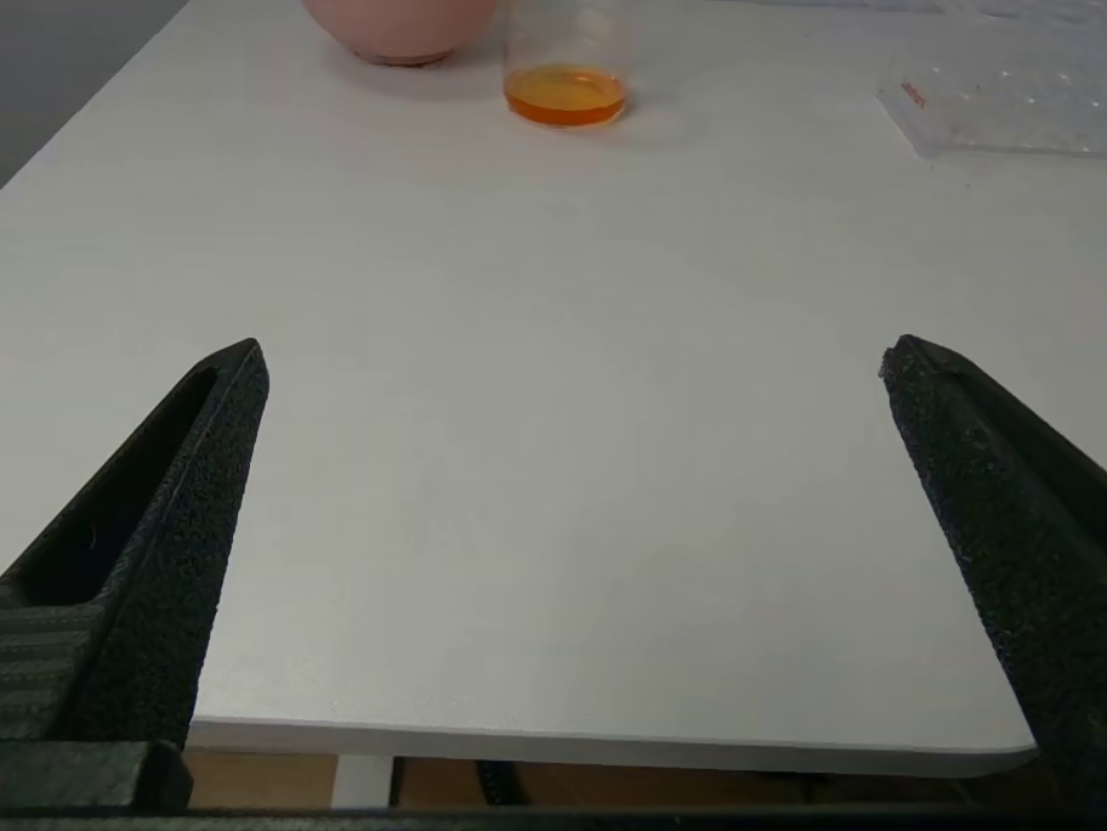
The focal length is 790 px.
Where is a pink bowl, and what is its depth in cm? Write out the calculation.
Location: (403, 9)
Edge pixels: (307, 10), (495, 10)
Apparent span = 495 - 307 = 188 px
Actual span: about 11.6 cm
Depth = focal length * actual span / apparent span = 790 * 11.6 / 188 = 48.7 cm
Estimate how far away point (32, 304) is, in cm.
32.5
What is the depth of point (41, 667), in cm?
6.7
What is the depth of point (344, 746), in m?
0.208
